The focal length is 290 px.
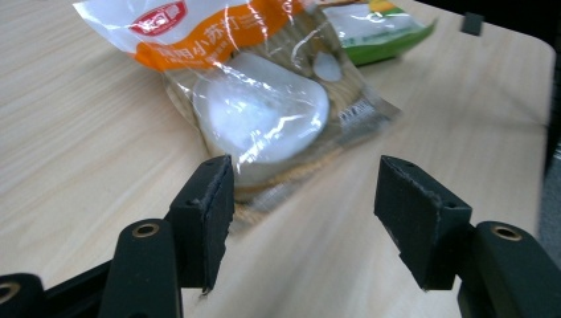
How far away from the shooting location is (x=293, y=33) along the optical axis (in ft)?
0.714

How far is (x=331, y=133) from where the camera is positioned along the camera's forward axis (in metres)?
0.197

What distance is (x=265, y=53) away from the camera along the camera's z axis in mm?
214

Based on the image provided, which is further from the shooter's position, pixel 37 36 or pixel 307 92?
pixel 37 36

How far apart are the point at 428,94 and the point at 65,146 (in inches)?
11.40

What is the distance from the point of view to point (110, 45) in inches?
10.72

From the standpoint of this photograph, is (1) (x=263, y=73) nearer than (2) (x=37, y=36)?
Yes

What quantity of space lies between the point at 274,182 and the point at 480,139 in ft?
0.549

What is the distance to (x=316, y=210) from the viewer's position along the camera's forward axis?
0.181 metres

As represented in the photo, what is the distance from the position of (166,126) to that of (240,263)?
11.9 cm

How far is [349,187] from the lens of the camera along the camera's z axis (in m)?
0.192

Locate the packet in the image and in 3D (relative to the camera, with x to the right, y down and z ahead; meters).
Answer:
(265, 80), at (-0.011, -0.055, 0.200)

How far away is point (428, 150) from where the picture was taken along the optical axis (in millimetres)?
213

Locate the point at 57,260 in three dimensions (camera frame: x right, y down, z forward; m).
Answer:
(-0.123, 0.056, 0.157)

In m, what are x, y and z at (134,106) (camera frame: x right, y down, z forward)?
(-0.116, -0.042, 0.227)

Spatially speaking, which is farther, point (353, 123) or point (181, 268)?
point (353, 123)

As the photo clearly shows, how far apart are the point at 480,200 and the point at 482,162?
3.5cm

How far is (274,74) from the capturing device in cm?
20.3

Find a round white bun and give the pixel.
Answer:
(261, 115)
